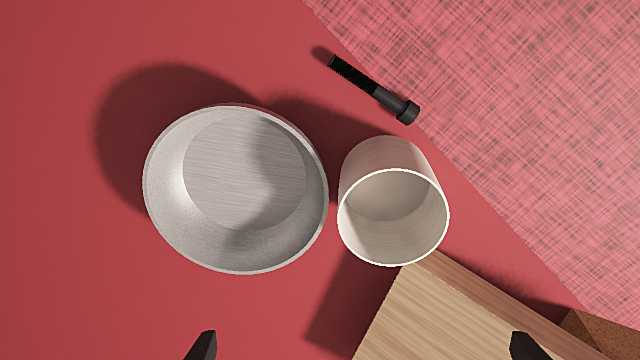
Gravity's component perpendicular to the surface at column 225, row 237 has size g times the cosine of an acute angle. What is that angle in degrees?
about 51 deg
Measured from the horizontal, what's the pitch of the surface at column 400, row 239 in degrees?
about 89 deg
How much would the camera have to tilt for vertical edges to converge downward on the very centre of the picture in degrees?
about 24 deg
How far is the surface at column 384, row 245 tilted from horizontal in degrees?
about 89 deg
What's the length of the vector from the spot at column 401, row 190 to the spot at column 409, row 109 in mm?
about 49 millimeters
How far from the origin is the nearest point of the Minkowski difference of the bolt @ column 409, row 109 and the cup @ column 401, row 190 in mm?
about 9 millimeters
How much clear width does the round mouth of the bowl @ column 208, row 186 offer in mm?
about 93 millimeters
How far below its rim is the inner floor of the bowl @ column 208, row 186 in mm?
about 25 millimeters
